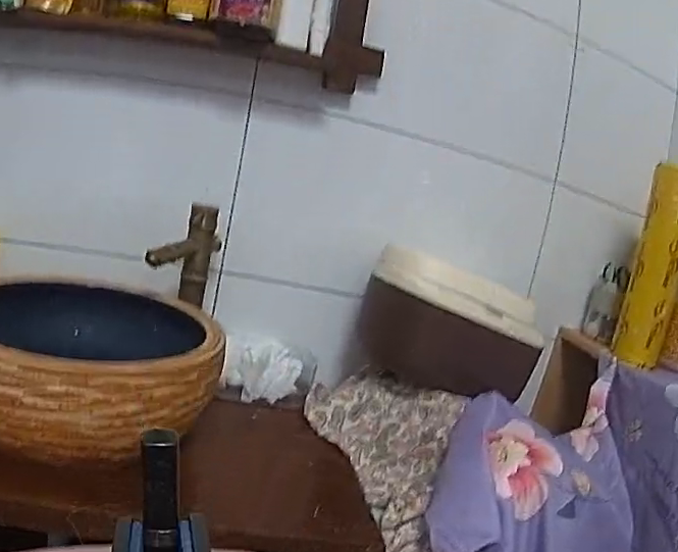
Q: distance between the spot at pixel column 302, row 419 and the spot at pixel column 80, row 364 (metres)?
0.438 m
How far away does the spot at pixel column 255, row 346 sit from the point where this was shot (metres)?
1.023 m
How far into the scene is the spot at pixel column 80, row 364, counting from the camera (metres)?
0.587 m
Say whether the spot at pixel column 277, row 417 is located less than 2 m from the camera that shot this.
yes
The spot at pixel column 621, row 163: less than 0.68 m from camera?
no
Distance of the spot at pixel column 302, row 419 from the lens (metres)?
0.951 m
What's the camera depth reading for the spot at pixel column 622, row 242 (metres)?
1.233 m
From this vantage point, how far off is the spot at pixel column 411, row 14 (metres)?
1.025 m
